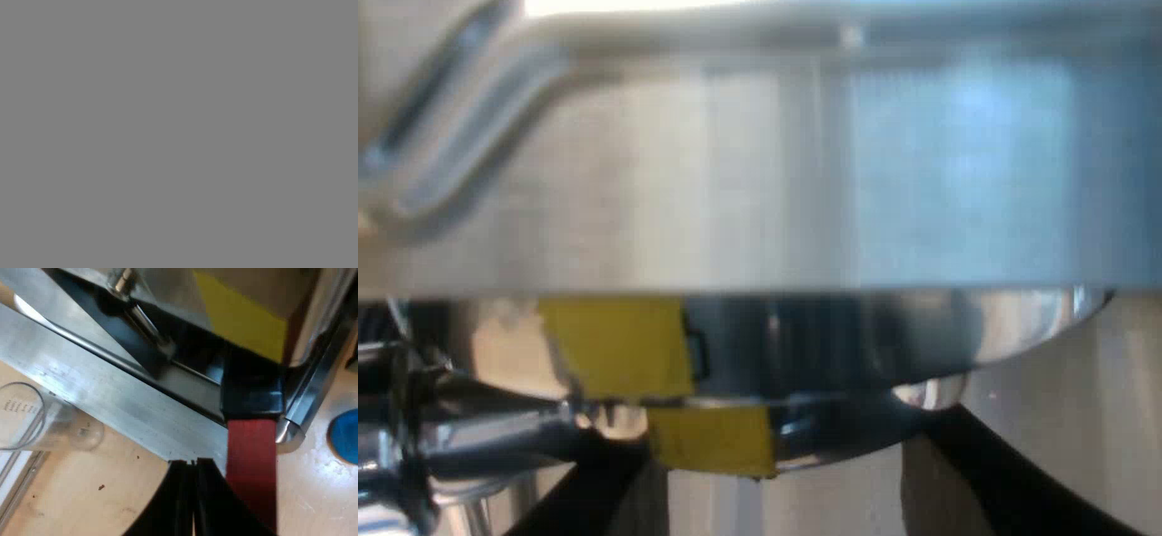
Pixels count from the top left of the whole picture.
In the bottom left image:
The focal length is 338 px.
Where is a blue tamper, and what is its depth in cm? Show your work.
Location: (346, 442)
Edges: (342, 413), (342, 459)
Apparent span = 459 - 413 = 46 px
Real span ≈ 4.1 cm
Depth = focal length · real span / apparent span = 338 · 4.1 / 46 = 30.1 cm
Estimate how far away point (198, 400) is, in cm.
29.0
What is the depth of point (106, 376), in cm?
31.0
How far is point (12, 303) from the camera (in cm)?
35.8
